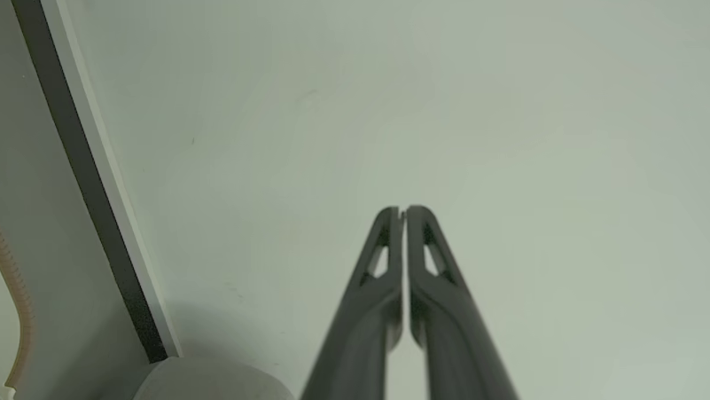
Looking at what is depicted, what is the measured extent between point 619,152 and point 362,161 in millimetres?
353

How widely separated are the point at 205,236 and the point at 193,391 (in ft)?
0.762

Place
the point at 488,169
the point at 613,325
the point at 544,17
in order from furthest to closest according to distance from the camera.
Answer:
the point at 613,325 → the point at 488,169 → the point at 544,17

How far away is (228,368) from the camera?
2.341 feet

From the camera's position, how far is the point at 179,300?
0.861 metres

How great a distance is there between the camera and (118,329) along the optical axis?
80.6cm

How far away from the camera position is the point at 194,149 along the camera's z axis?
2.140 ft

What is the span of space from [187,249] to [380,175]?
0.375m

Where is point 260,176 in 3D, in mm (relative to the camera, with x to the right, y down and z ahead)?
(-142, -36, 665)

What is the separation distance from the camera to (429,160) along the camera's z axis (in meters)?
0.607

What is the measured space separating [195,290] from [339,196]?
0.361m

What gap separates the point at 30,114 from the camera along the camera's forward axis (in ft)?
1.918

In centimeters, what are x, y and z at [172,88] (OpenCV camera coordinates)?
(-24.9, -15.3, 59.7)

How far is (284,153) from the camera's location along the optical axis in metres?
0.634

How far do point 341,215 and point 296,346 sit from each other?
0.350 m

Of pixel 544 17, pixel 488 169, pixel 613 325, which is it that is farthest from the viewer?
pixel 613 325

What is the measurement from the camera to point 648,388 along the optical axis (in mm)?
794

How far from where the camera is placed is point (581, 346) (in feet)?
2.539

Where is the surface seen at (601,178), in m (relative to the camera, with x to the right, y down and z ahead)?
(0.345, -0.029, 0.586)

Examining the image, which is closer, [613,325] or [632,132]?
[632,132]

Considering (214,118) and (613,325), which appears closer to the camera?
(214,118)

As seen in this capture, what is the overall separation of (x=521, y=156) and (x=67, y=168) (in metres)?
0.651

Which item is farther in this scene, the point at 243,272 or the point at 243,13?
the point at 243,272
